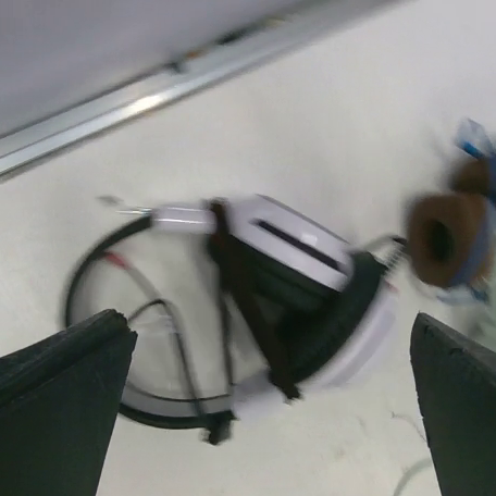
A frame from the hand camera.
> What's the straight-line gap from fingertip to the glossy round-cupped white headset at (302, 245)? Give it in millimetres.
131
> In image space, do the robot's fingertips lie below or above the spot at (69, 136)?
below
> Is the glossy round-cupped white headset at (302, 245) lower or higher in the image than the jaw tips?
higher
